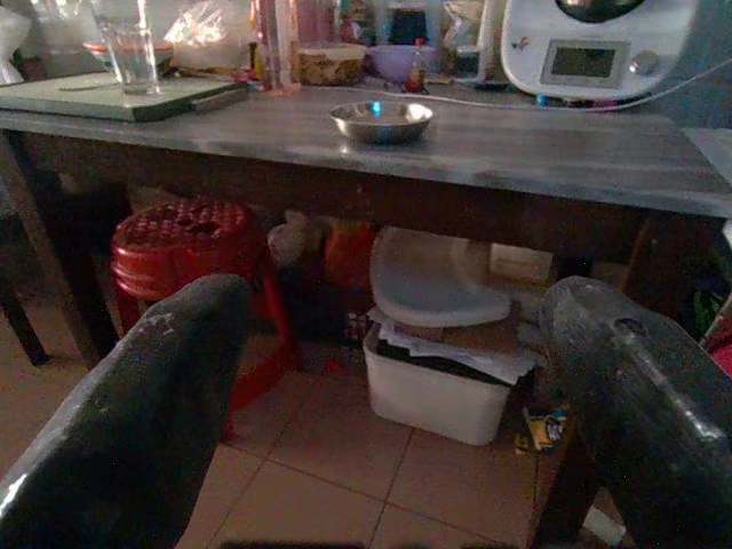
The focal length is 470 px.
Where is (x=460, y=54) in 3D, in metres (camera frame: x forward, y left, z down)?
(0.925, -0.177, -0.439)

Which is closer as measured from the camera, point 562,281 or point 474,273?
point 562,281

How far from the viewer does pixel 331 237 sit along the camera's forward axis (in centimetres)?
116.2

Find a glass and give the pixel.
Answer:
(129, 52)

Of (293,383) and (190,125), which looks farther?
(293,383)

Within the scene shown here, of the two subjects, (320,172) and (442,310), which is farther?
(442,310)

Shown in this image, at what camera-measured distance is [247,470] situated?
903 millimetres

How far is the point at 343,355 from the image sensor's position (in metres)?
1.165

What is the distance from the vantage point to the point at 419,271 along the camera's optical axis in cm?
103.1

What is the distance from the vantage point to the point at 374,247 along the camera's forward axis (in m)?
1.107

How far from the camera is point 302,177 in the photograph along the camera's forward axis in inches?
21.79

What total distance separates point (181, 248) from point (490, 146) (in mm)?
549

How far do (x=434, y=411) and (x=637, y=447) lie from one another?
35.80 inches

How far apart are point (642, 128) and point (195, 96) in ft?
2.162

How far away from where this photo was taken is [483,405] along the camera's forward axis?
882 millimetres

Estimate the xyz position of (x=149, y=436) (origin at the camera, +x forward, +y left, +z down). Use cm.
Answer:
(6.0, 2.9, 2.1)

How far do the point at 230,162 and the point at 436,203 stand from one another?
260 millimetres

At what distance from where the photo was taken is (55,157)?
0.690 m
